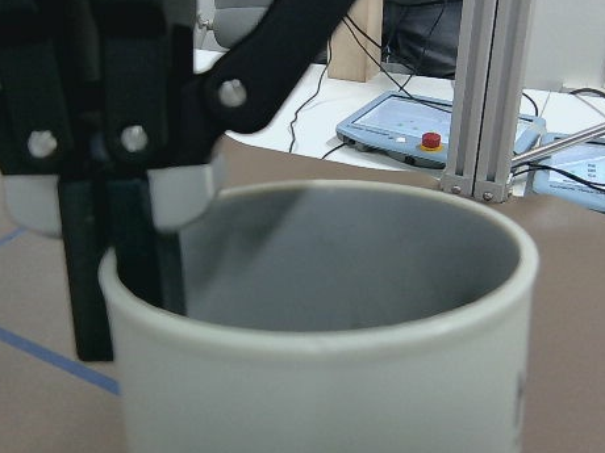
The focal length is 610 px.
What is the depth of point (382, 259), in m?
0.166
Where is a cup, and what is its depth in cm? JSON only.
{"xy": [350, 342], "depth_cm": 8.7}
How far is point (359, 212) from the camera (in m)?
0.166
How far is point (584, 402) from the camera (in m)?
0.402
